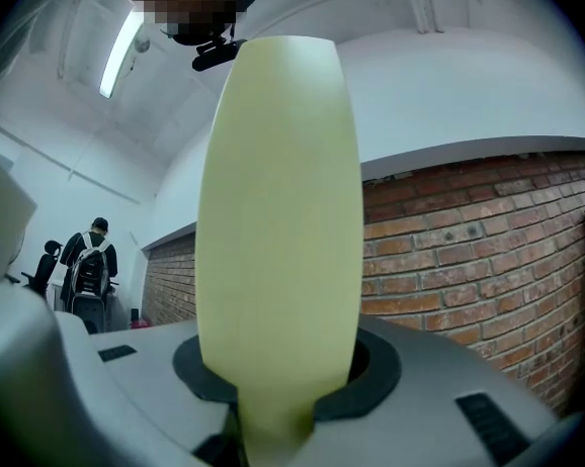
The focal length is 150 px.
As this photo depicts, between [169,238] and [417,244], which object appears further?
[169,238]

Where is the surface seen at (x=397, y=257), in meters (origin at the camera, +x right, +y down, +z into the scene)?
(0.306, 0.070, 0.398)

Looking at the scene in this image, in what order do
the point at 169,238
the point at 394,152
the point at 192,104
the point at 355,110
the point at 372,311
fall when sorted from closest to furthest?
1. the point at 394,152
2. the point at 372,311
3. the point at 355,110
4. the point at 169,238
5. the point at 192,104

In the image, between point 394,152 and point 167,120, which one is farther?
point 167,120

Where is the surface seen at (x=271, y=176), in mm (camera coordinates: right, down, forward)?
(-8, -22, 57)

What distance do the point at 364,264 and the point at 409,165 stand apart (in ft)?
1.093

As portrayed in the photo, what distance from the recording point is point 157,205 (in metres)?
1.719

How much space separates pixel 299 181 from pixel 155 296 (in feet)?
6.645

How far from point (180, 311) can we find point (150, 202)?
2.185 metres

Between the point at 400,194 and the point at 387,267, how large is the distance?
241 millimetres

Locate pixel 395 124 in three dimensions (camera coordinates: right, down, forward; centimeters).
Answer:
(31.3, -32.9, 35.8)

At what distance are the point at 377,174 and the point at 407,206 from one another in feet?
0.462

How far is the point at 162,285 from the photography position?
3.904 feet

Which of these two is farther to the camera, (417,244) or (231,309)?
(417,244)

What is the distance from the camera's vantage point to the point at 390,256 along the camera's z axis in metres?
0.409

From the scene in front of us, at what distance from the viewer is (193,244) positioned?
3.343 ft

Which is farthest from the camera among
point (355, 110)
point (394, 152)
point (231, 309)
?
point (355, 110)

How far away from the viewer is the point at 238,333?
2.11 inches

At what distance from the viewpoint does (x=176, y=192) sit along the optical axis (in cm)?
126.9

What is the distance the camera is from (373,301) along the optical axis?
39.4 centimetres

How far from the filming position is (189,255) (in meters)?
1.009

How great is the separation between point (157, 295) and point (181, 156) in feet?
6.312

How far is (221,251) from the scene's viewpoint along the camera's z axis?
2.19 inches
